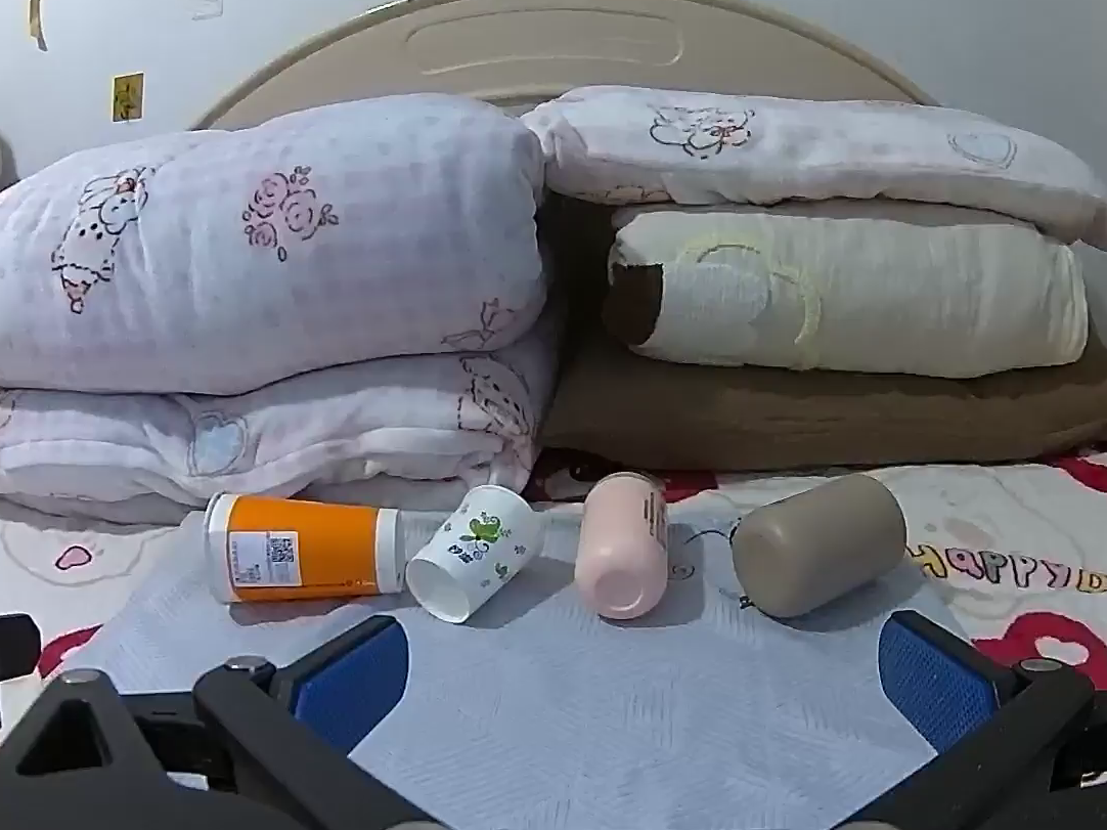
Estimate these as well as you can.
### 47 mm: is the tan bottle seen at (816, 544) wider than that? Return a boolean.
true

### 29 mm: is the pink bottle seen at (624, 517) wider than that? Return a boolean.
true

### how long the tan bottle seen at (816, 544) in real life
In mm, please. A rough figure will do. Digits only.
122

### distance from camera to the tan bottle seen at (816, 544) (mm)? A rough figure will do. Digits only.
472

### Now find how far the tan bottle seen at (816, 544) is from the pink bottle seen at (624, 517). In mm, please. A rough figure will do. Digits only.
130

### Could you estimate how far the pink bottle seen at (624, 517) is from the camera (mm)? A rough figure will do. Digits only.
515

